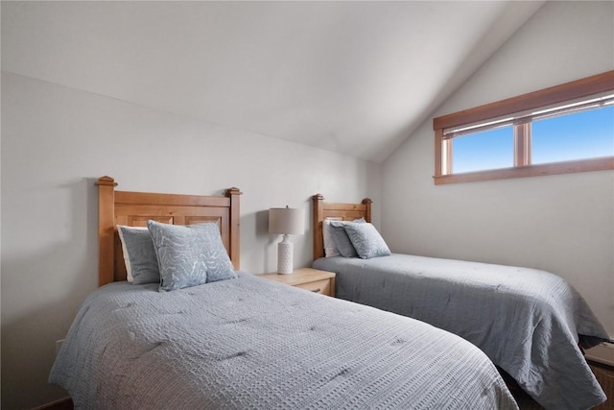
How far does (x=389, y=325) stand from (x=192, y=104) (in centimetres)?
197

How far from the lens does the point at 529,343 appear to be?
1.53m

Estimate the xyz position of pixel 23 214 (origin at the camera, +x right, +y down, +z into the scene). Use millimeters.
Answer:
(-1546, 52, 1551)

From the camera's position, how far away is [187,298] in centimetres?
142

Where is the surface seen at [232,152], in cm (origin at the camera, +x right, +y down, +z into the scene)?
(-64, -46, 246)

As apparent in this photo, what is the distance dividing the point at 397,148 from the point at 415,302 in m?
2.25

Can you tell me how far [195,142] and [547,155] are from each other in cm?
310

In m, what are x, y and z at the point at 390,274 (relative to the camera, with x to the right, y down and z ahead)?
(0.67, 0.55, 2.27)

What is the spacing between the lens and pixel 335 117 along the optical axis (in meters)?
2.81

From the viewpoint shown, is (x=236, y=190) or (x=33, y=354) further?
(x=236, y=190)

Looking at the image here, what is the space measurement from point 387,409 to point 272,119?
231cm

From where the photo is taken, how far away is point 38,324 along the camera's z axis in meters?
1.59

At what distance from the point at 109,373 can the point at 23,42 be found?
1.66 m

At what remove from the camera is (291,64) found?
6.88ft

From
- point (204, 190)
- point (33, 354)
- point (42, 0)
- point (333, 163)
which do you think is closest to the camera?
point (42, 0)

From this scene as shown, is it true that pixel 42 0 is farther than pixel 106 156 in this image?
No

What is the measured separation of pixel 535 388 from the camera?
1505mm

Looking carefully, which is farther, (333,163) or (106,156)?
(333,163)

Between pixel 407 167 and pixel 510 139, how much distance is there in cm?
111

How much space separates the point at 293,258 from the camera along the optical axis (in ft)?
9.28

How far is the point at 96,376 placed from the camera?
1.04m

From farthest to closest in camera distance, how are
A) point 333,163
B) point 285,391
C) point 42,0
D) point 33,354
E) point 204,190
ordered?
point 333,163 > point 204,190 > point 33,354 > point 42,0 > point 285,391

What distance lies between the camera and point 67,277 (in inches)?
66.4
